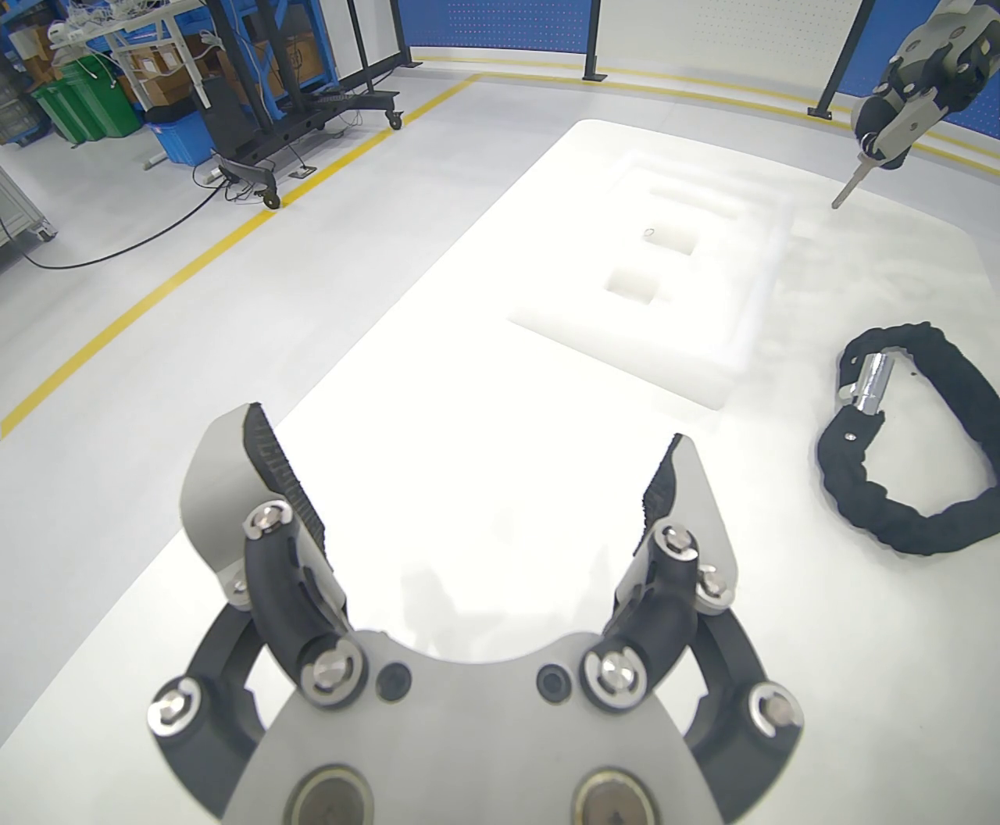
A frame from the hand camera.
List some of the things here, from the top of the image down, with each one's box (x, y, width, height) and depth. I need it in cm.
1. black wheeled stand: [205, 0, 197, 209]; 200.8 cm
2. cardboard box: [218, 33, 105, 71]; 223.6 cm
3. cardboard box: [143, 70, 50, 36]; 192.5 cm
4. blue plastic bin: [149, 112, 65, 54]; 205.3 cm
5. white foam block: [510, 149, 283, 260]; 32.5 cm

